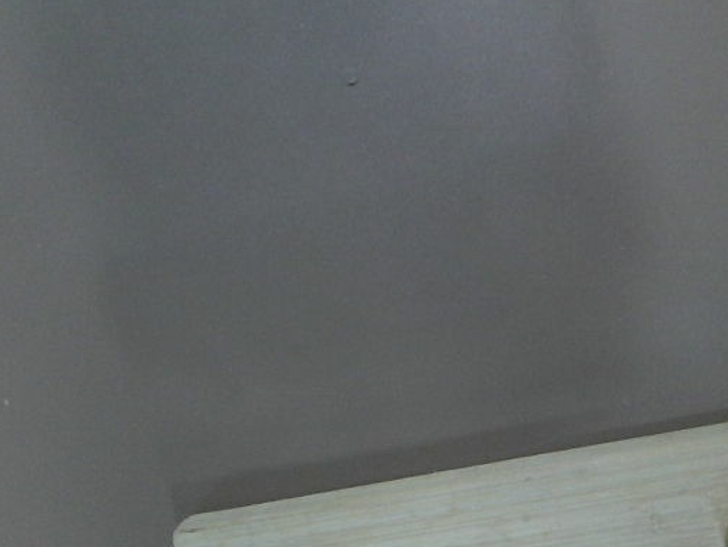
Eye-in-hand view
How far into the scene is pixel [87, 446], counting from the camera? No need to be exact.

29 centimetres

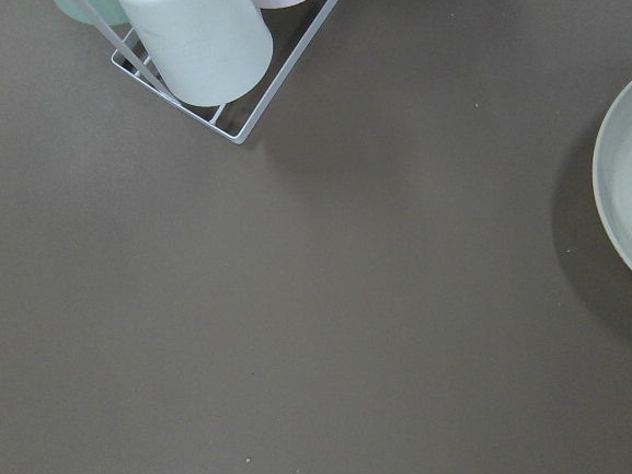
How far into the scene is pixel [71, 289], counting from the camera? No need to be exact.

41 centimetres

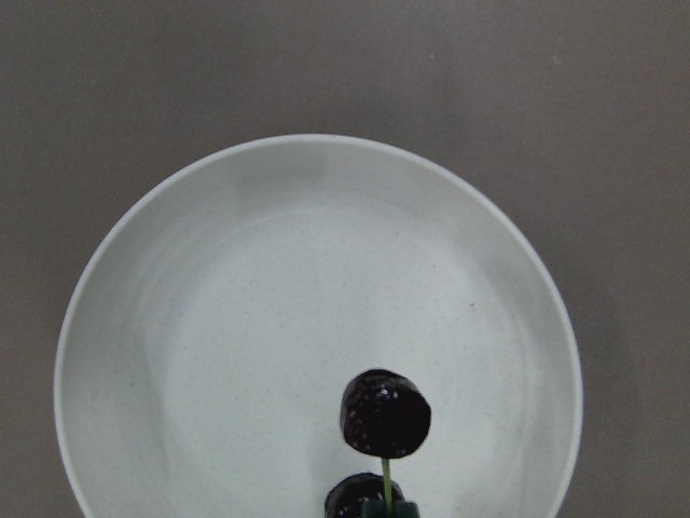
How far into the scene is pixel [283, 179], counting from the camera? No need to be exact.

20 centimetres

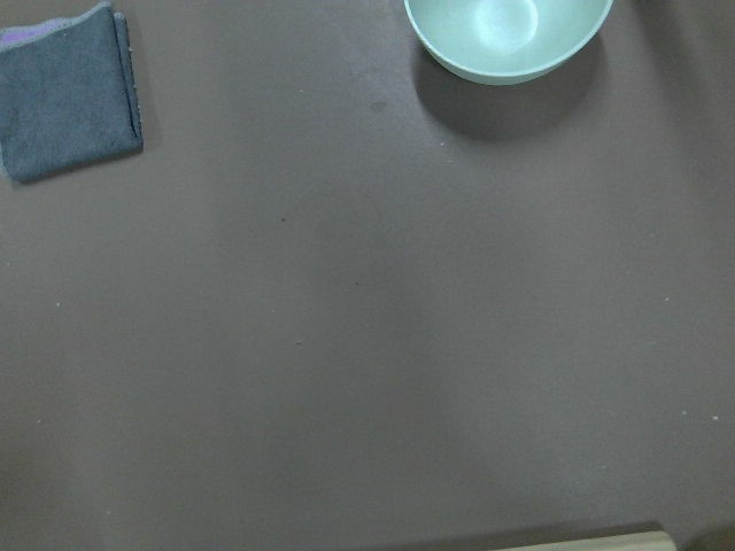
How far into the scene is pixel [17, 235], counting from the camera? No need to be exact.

44 centimetres

